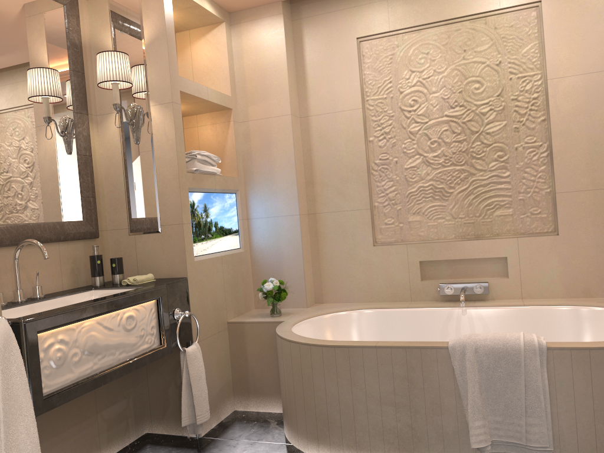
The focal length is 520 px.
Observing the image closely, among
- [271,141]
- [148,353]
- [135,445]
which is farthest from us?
[271,141]

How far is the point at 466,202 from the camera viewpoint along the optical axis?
3151 mm

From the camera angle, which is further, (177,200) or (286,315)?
(286,315)

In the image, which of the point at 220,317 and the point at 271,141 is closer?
the point at 220,317

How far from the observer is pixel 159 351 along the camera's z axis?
7.88 ft

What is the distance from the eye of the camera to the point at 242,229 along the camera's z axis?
339 centimetres

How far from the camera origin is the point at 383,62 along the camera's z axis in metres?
3.28

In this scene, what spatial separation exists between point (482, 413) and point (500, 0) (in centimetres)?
229

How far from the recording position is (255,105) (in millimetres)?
3407

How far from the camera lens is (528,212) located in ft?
9.96

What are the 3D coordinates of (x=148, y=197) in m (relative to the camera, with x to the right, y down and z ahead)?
(-0.82, -0.16, 2.81)

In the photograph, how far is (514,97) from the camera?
3.03m

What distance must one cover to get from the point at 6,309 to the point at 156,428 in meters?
1.14

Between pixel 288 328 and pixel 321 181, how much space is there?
1078 mm

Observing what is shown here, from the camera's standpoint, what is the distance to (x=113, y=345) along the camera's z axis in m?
2.16

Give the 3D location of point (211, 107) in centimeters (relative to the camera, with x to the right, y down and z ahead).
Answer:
(-57, -75, 327)

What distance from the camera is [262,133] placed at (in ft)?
11.1

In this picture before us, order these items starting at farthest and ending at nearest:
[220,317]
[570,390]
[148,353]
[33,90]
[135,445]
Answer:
[220,317]
[135,445]
[33,90]
[148,353]
[570,390]

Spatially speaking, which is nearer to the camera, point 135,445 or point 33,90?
point 33,90

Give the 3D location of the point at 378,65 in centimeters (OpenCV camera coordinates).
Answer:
(48, -101, 330)

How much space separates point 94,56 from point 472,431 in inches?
105

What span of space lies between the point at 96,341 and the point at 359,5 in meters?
2.51

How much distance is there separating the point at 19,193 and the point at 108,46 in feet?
3.27
